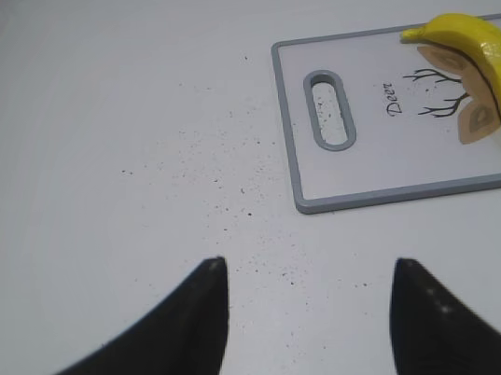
left or right from the jaws to the banana @ (x=473, y=35): right
the cutting board @ (x=411, y=140) lateral position vs fingertips: 0.098 meters right
forward gripper travel left to the banana @ (x=473, y=35): 0.371 meters
up/down move to align with the banana @ (x=473, y=35) (tool frame): 0.039 meters up
